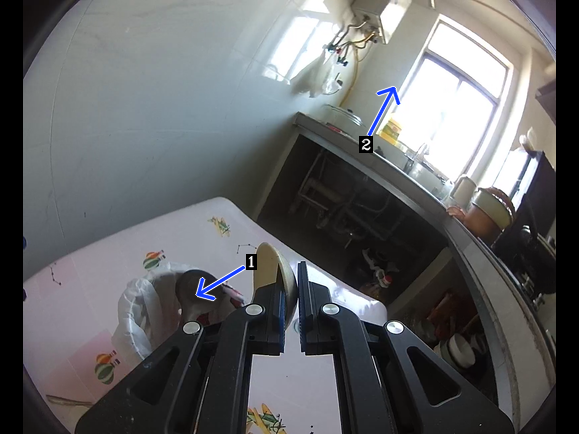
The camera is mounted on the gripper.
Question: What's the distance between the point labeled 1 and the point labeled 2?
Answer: I'd say 1681 millimetres.

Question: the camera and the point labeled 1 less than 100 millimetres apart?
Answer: No

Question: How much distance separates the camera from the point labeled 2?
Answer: Approximately 1184 millimetres.

